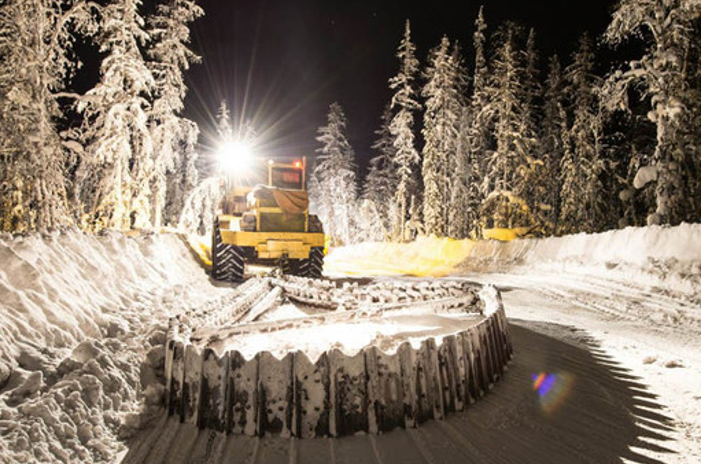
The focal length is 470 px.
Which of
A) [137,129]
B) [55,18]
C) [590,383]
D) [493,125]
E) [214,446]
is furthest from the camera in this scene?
[493,125]

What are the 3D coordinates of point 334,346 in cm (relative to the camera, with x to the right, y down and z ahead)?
(-11, 82, 326)

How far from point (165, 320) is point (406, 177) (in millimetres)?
33833

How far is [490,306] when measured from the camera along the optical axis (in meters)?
5.55

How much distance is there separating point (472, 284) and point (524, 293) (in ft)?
10.4

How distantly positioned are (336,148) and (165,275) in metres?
40.9

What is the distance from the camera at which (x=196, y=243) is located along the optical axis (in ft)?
87.6

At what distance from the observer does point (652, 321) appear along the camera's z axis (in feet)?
24.6

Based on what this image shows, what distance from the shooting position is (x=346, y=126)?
164 ft

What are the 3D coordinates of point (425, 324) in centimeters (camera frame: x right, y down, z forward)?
(121, 148, 719)

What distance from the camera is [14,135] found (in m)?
18.5

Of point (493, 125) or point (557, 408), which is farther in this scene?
point (493, 125)

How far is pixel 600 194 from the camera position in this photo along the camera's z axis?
27292mm

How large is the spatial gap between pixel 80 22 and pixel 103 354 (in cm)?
1776

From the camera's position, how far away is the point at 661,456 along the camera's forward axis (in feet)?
9.90

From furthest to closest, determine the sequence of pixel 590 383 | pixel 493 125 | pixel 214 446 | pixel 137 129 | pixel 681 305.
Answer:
pixel 493 125
pixel 137 129
pixel 681 305
pixel 590 383
pixel 214 446

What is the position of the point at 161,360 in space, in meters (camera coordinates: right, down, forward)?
(-1.70, 1.18, 4.27)

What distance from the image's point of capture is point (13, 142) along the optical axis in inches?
743

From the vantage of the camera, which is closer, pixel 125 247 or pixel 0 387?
pixel 0 387

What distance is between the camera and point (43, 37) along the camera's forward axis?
17450mm

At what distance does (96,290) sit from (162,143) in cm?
1953

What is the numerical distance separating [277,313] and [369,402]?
5.39 metres

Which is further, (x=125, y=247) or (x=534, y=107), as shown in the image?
(x=534, y=107)
